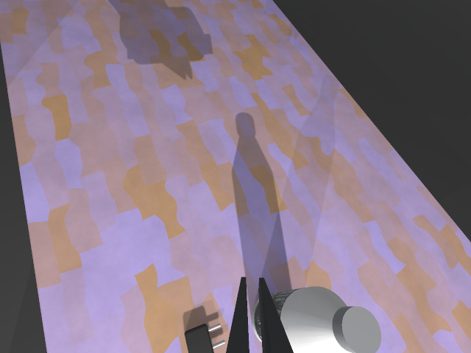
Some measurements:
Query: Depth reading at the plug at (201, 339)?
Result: 30.0 cm
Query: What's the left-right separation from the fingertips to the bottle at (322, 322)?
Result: right: 5.8 cm
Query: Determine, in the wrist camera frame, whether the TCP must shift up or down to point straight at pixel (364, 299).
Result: down
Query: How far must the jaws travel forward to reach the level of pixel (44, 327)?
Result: 10.2 cm
